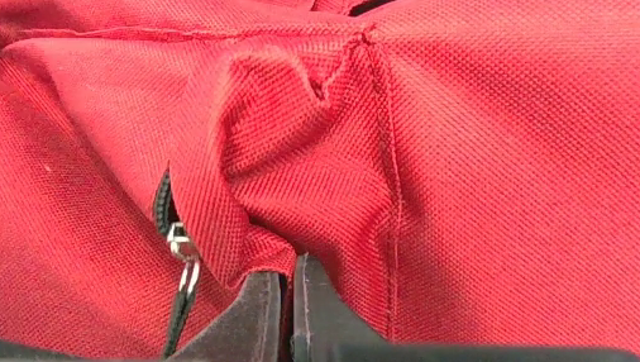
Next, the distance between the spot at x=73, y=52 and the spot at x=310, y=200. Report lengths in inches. 3.8 inches
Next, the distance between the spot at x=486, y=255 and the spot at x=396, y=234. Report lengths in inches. 1.0 inches
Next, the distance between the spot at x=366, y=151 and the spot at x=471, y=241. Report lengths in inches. 1.5 inches
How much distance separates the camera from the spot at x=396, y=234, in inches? 5.8 inches
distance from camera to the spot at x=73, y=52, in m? 0.174 metres
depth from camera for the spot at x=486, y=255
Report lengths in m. 0.147 metres
